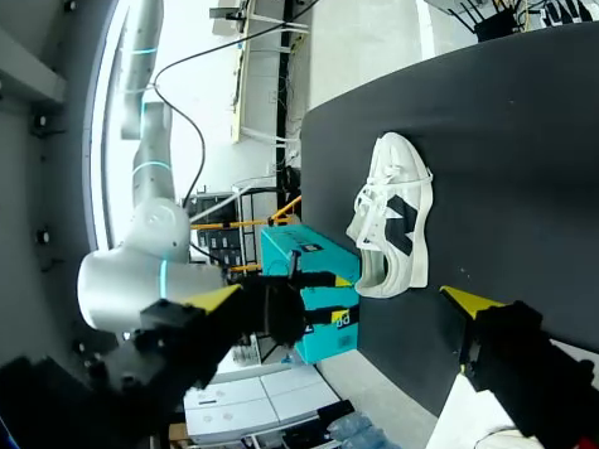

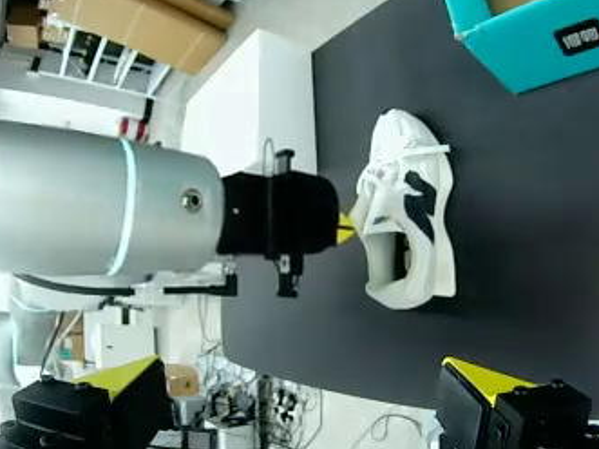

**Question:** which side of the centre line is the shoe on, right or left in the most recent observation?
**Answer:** right

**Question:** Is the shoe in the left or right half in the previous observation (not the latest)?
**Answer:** right

